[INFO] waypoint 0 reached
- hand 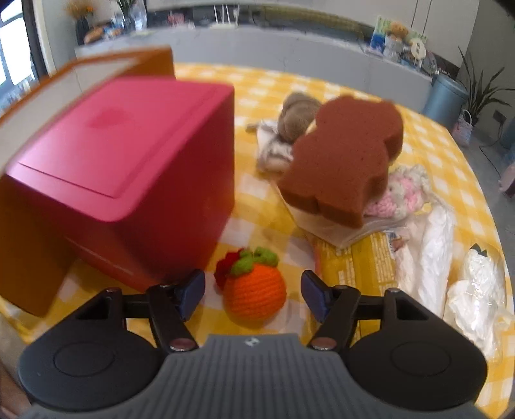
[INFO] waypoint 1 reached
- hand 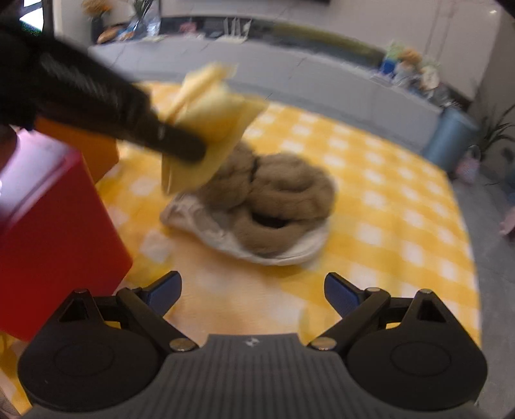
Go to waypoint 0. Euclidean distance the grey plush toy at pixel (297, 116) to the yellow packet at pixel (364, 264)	14.6 centimetres
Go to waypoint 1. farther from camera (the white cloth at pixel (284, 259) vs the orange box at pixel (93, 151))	the orange box
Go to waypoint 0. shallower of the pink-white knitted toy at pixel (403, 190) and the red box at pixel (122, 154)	the red box
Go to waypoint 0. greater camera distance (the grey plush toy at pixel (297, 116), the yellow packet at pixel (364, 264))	the grey plush toy
